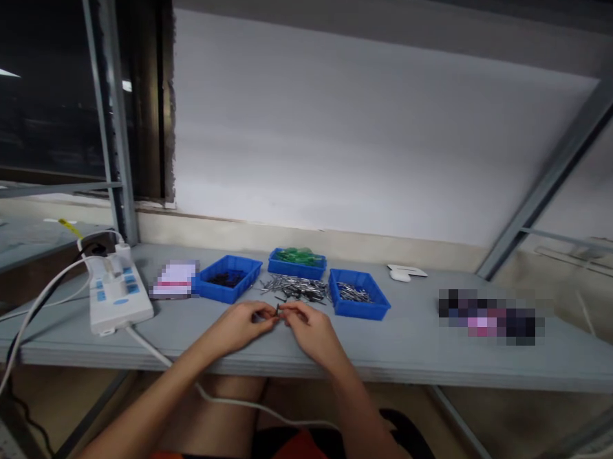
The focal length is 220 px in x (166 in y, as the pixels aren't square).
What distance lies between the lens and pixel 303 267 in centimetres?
53.7

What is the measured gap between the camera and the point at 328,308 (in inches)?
18.05

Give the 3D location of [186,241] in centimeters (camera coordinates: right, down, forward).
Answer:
(-37.0, 4.8, 62.4)

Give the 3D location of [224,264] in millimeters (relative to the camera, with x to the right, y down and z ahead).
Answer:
(-201, 111, 500)

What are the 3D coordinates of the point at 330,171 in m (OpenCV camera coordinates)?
(0.065, -0.216, 0.616)

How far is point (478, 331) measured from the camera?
0.478 meters

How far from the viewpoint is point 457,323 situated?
19.35 inches

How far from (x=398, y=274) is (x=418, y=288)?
65mm

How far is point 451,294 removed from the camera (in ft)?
1.622

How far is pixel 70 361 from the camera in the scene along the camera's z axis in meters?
0.303

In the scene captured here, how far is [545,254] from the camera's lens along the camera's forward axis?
78.9 centimetres

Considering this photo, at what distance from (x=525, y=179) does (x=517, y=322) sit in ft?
1.675

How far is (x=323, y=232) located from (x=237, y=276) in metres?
0.306

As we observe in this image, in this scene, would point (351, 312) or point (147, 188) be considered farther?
point (147, 188)

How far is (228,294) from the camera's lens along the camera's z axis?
0.382 meters

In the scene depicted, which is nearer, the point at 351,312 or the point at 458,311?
the point at 351,312

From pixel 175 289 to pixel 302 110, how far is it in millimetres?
638

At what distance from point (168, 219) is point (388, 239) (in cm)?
67.9

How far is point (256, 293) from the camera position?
446 mm

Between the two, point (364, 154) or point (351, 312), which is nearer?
point (351, 312)

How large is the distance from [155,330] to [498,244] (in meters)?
0.948
